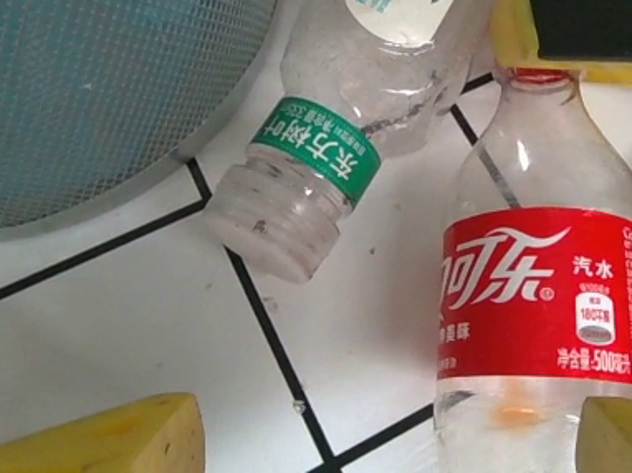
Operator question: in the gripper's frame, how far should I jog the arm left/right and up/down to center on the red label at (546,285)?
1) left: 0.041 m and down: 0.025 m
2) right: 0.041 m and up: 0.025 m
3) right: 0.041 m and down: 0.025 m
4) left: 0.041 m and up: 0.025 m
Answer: 3) right: 0.041 m and down: 0.025 m
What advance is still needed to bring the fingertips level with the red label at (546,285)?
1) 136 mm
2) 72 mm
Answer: 2) 72 mm
